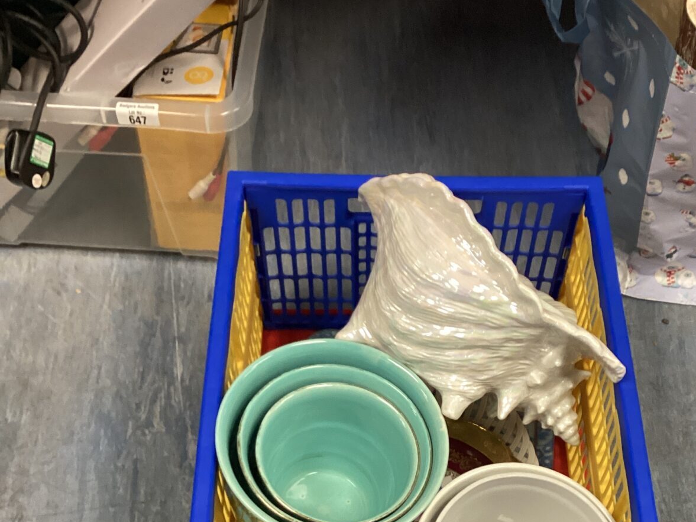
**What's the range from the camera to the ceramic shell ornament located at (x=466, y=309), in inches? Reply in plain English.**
It's about 39.7 inches away.

